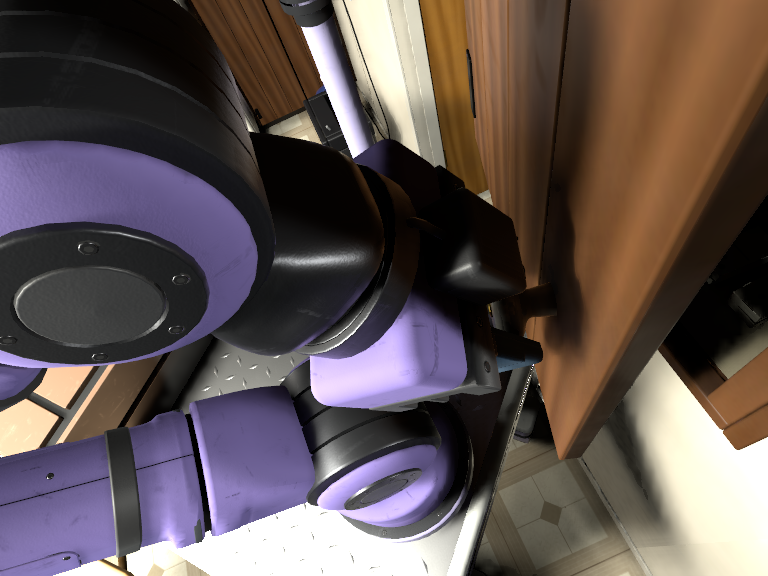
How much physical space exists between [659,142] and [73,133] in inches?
4.19

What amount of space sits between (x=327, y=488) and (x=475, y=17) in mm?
360

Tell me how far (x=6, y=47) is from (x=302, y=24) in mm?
409

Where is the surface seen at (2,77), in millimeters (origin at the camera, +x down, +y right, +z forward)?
(-33, -60, 75)

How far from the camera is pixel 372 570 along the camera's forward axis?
0.560 metres

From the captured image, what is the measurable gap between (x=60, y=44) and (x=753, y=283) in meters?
0.395

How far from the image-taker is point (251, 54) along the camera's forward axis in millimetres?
2078

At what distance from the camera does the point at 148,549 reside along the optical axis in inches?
62.22

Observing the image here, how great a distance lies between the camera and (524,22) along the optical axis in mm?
186

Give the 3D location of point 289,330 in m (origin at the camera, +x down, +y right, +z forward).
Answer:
(0.013, -0.028, 0.142)

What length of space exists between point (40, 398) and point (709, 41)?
2.481 ft

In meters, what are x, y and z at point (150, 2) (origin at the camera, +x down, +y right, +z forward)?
(-0.065, -0.053, 0.109)

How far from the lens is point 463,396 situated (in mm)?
635

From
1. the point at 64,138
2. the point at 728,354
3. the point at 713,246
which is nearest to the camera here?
the point at 64,138

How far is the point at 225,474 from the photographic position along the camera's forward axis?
338 millimetres

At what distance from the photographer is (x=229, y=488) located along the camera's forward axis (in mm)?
339

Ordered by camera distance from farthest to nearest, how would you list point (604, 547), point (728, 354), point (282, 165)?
1. point (604, 547)
2. point (728, 354)
3. point (282, 165)

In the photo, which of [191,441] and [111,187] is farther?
[191,441]

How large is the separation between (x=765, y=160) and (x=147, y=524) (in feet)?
1.226

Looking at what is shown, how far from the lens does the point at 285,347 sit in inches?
5.90

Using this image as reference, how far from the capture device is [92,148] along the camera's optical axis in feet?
0.255

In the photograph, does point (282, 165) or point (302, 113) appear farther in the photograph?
point (302, 113)

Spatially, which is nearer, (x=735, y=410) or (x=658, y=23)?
(x=658, y=23)
